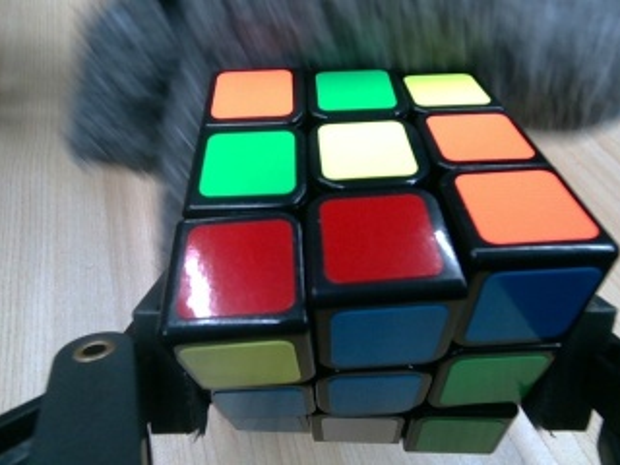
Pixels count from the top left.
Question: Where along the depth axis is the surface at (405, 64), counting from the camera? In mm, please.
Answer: 86

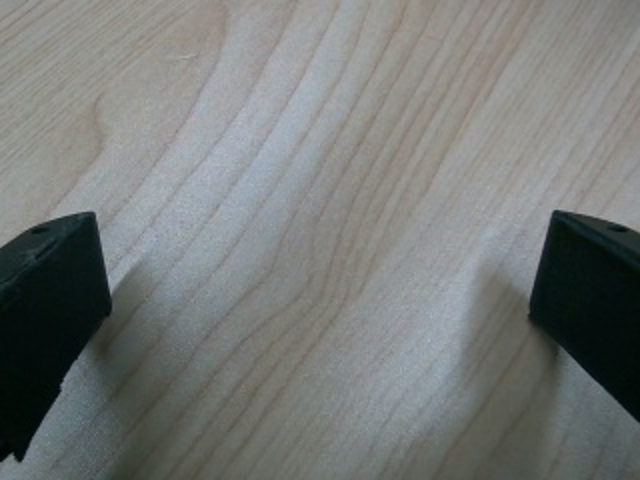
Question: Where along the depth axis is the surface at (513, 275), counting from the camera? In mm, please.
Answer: 102

